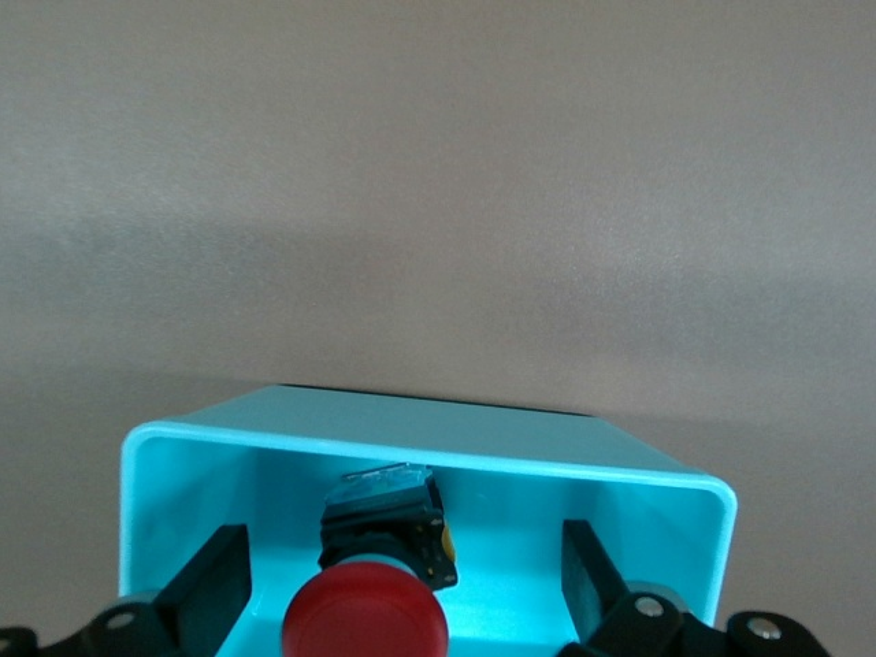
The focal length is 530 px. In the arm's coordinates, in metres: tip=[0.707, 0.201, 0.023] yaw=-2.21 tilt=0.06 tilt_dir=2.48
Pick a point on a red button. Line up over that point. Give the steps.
Red button: pixel (368, 602)
Spot straight below the gripper: (408, 535)
Gap right in the picture ≈ -0.005 m
Gap up in the picture ≈ 0.011 m (as if seen from straight overhead; perspective puts the point's pixel below the landing spot)
Picture right, in the arm's axes = (cos(yaw), sin(yaw)) = (cos(-2.21), sin(-2.21)) = (-0.597, -0.803)
Picture up, in the arm's axes = (-sin(yaw), cos(yaw)) = (0.803, -0.597)
Move = gap right × picture right + gap up × picture up = -0.005 × (-0.597, -0.803) + 0.011 × (0.803, -0.597) = (0.012, -0.003) m
New position = tip + move = (0.707, 0.201) + (0.012, -0.003) = (0.719, 0.198) m
Distance to move = √(0.012² + (-0.003)²) = 0.012 m
Lined up before moving (within 0.02 m)? 0.012 < 0.02, so yes
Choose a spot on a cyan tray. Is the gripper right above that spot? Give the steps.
Cyan tray: pixel (179, 452)
Spot straight below the gripper: (408, 535)
Gap right in the picture ≈ -0.057 m
Gap up in the picture ≈ 0.036 m
Picture right, in the arm's axes = (cos(yaw), sin(yaw)) = (cos(-2.21), sin(-2.21)) = (-0.597, -0.803)
Picture up, in the arm's axes = (-sin(yaw), cos(yaw)) = (0.803, -0.597)
Move = gap right × picture right + gap up × picture up = -0.057 × (-0.597, -0.803) + 0.036 × (0.803, -0.597) = (0.063, 0.024) m
New position = tip + move = (0.707, 0.201) + (0.063, 0.024) = (0.770, 0.225) m
Distance to move = √(0.063² + 0.024²) = 0.067 m
Lined up (within 0.02 m)? 0.067 ≥ 0.02, so no
